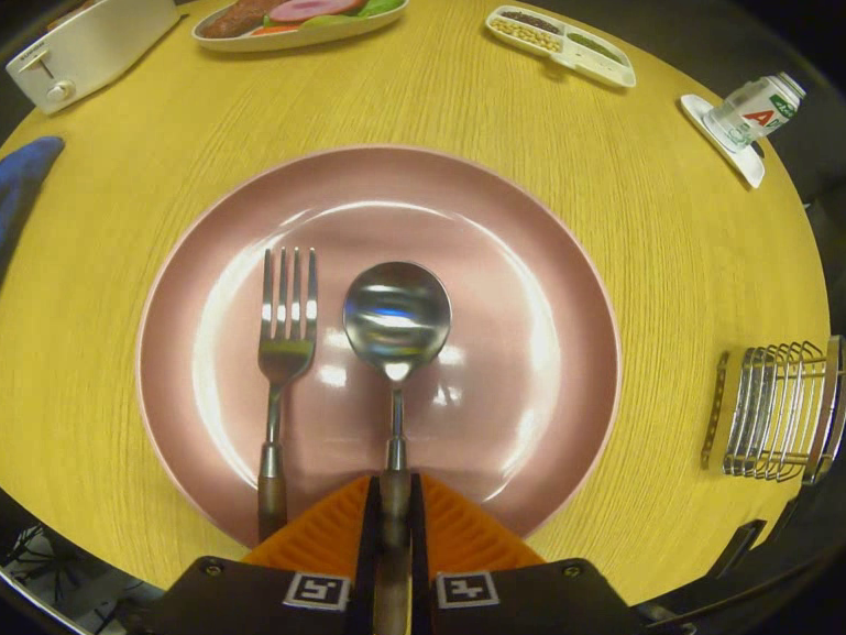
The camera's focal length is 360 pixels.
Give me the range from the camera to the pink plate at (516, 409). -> The pink plate at (516, 409) appears at a camera distance of 148 mm.
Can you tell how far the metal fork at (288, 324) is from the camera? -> Measured from the camera, the metal fork at (288, 324) is 144 mm away.
